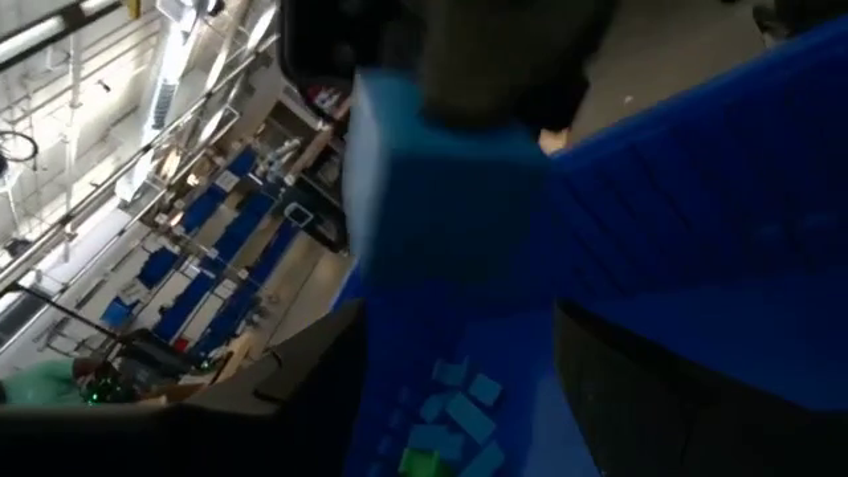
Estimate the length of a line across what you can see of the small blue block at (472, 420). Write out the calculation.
True size ≈ 6.3 cm
Endpoints: (450, 400), (488, 435)
Apparent size = √((488 - 450)² + (435 - 400)²) = 52 px
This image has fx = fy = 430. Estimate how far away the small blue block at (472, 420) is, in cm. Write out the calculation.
Distance from the camera = focal length · true size / apparent size = 430 · 6.3 / 52 = 52.1 cm
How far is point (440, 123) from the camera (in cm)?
8.2
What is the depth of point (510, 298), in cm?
55.8
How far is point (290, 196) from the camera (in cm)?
391.6
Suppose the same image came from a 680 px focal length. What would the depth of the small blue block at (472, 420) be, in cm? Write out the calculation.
Distance from the camera = focal length · true size / apparent size = 680 · 6.3 / 52 = 82.4 cm
